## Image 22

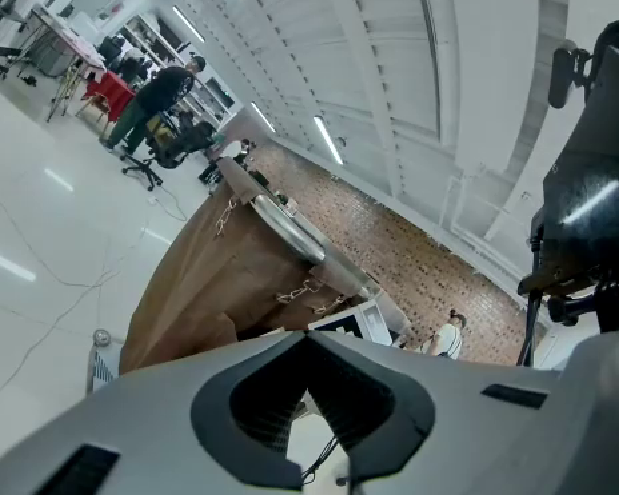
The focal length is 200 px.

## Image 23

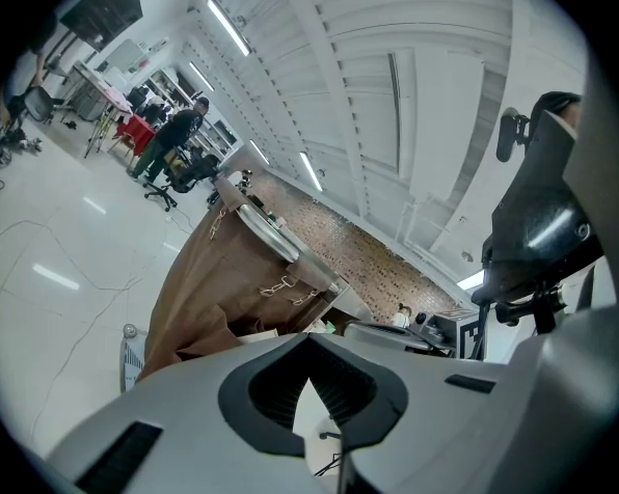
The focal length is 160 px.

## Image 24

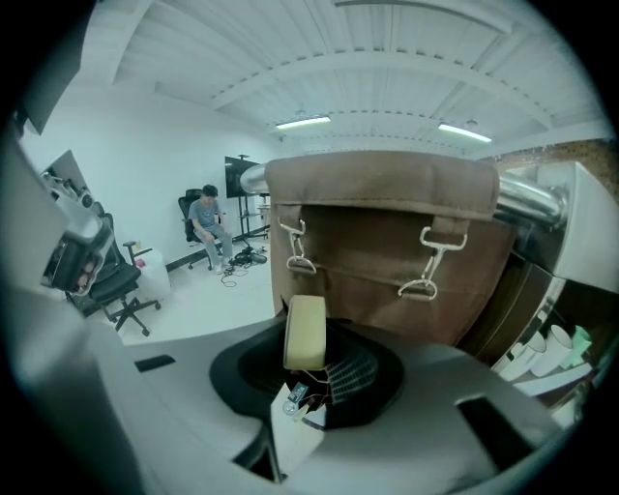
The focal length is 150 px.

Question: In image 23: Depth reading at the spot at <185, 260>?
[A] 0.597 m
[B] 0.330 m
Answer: B

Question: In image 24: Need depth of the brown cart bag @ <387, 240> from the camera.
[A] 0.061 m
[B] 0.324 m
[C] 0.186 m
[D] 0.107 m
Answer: D

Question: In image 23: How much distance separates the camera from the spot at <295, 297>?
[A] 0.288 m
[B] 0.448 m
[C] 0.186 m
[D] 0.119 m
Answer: A

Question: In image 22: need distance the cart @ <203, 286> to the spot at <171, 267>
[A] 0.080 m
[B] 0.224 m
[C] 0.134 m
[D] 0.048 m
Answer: B

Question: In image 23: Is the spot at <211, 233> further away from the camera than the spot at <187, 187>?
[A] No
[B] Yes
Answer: A

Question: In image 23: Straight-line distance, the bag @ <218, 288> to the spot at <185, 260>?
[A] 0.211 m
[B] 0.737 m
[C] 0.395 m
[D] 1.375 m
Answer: A

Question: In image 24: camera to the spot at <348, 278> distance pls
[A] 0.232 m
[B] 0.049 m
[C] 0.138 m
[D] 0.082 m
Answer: C

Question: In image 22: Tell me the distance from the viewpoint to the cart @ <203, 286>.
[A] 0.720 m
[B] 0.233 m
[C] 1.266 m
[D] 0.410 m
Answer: B

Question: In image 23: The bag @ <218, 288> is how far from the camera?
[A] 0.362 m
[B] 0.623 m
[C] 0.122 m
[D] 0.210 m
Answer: D

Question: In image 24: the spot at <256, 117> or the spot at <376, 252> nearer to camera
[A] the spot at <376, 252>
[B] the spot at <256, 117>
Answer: A

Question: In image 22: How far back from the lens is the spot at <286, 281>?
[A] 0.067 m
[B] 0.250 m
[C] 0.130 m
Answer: B

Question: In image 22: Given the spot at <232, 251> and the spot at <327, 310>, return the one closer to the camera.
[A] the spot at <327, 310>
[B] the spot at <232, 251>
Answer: B

